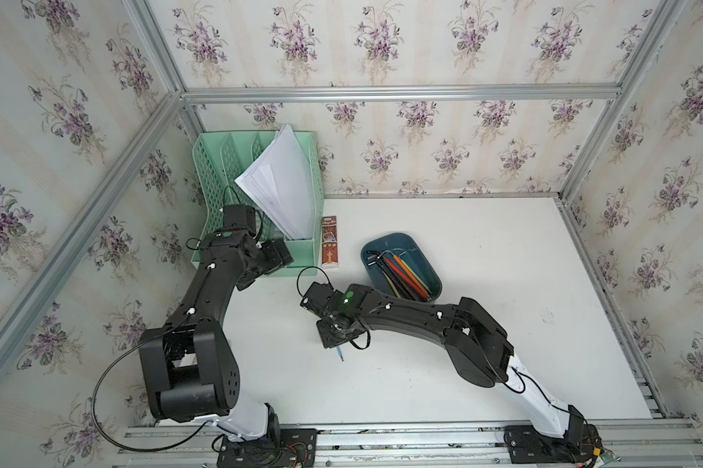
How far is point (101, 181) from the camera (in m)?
0.71
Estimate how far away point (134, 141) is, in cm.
79.3
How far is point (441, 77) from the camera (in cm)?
97.4
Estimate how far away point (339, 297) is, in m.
0.72
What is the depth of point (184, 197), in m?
1.02
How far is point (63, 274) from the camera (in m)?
0.59
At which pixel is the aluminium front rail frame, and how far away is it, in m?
(354, 451), 0.755 m
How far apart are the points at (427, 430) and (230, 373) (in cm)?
49.5
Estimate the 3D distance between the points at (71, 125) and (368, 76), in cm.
65.5
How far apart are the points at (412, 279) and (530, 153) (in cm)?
58.2
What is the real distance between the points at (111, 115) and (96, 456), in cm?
68.8
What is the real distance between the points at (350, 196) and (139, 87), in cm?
66.7
